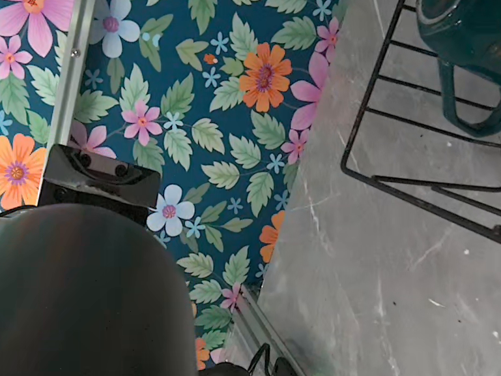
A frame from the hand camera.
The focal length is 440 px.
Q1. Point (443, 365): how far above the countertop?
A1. 0 millimeters

